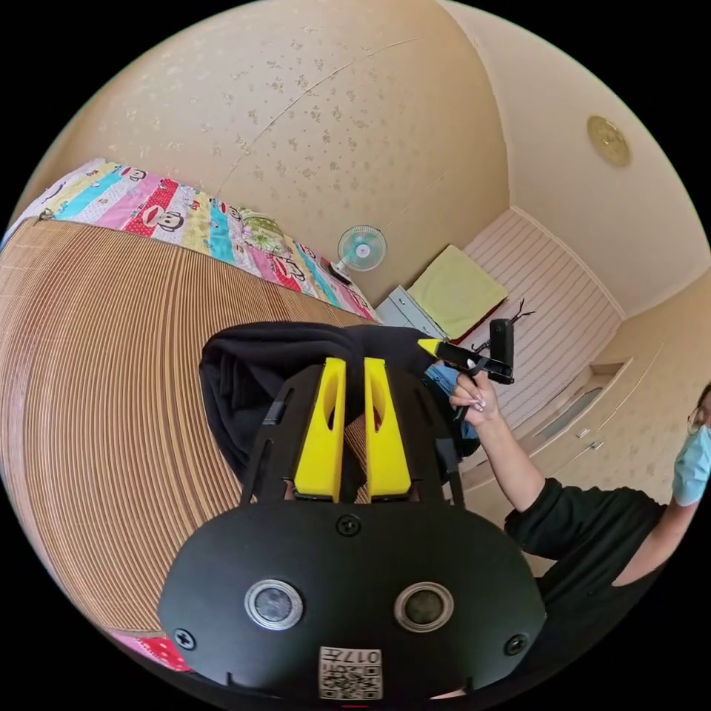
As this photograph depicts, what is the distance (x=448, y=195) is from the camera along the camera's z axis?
1.768 m

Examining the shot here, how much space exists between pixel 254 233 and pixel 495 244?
10.791 ft

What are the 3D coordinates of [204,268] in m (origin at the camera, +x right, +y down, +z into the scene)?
(-0.509, -0.311, 0.531)

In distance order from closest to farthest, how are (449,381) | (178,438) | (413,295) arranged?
1. (178,438)
2. (449,381)
3. (413,295)

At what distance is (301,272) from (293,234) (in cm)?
62.5

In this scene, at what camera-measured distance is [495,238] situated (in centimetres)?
250.1

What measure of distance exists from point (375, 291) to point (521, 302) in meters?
2.026

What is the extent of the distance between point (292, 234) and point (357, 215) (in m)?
0.603

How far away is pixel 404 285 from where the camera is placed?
2.762 meters

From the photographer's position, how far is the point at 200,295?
459 millimetres

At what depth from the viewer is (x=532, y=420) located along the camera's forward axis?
7.119 feet

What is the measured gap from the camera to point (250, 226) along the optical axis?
3.236 ft

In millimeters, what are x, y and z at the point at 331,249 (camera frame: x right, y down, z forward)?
(-265, -1054, 1751)

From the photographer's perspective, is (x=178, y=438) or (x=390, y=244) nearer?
(x=178, y=438)

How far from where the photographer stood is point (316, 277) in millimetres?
1299

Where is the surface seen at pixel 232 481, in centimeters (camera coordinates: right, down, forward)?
(-20.6, 19.0, 27.0)

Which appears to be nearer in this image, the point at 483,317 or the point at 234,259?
the point at 234,259

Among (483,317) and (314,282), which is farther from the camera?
(483,317)

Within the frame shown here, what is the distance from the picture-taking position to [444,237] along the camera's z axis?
7.651ft

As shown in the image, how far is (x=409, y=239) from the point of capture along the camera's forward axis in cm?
211.5

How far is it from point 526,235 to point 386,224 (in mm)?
2443

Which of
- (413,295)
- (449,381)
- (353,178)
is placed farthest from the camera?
(413,295)

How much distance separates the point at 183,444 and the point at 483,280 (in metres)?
2.971
